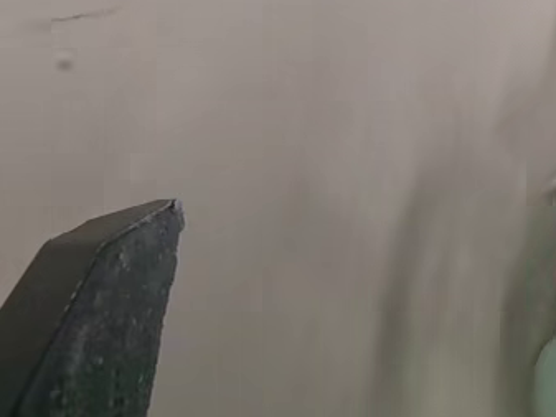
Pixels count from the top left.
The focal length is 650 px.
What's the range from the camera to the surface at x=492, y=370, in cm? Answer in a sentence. From where the picture was taken, the surface at x=492, y=370 is about 22.9cm away.
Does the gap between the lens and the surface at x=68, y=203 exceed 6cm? yes
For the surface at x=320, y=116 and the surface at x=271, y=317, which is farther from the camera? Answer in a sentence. Between the surface at x=320, y=116 and the surface at x=271, y=317, the greater distance from the camera belongs to the surface at x=320, y=116.
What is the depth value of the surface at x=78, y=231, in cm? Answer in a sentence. The camera's distance to the surface at x=78, y=231 comes out to 8.4cm.
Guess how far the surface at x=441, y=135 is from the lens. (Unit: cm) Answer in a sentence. In this image, the depth of the surface at x=441, y=135 is roughly 23.5cm.
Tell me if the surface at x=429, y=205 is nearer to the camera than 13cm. no
